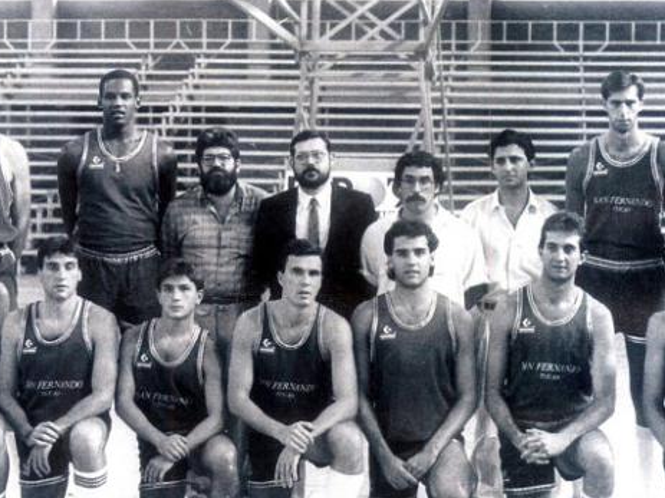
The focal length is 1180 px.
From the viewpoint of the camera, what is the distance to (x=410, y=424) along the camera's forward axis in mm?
4214

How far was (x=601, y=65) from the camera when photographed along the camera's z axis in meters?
14.7

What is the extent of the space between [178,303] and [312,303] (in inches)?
19.3

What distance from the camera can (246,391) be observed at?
426 cm

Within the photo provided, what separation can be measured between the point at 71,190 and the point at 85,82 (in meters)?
10.6

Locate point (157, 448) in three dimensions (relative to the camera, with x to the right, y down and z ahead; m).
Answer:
(-0.64, 0.73, 4.28)

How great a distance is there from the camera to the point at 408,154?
445 centimetres

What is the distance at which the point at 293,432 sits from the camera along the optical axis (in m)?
4.09

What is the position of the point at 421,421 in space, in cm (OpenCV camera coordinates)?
(32, 62, 421)

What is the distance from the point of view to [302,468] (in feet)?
15.6

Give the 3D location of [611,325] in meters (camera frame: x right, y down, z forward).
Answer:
(0.98, 0.27, 4.15)

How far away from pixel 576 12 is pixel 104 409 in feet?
41.3

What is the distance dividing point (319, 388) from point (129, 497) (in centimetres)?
138

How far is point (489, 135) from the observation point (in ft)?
47.9

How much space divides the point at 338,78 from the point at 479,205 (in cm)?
1043

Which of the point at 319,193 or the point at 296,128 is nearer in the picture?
the point at 319,193

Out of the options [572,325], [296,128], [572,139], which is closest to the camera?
[572,325]

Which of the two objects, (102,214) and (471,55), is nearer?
(102,214)

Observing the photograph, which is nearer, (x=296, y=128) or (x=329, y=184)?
(x=329, y=184)

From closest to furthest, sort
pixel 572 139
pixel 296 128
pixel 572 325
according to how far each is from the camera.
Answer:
1. pixel 572 325
2. pixel 296 128
3. pixel 572 139

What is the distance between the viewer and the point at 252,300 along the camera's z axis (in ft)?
15.7

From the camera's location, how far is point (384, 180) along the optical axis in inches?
449

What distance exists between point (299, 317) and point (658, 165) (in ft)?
5.06
